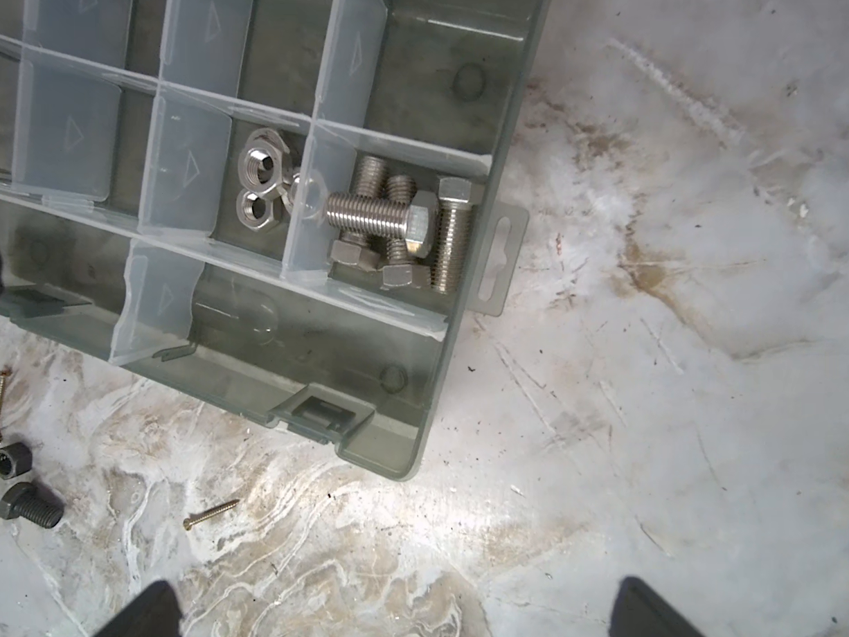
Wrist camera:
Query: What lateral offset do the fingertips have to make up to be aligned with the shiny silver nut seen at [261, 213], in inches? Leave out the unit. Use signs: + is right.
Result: -2.8
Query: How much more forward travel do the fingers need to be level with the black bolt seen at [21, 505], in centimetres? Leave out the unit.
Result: 17.3
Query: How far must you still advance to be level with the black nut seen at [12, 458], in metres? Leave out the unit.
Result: 0.188
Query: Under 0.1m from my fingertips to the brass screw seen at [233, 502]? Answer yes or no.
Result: No
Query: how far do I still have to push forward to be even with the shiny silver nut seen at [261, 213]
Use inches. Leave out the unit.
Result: 7.7
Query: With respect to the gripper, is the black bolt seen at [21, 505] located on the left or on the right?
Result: left
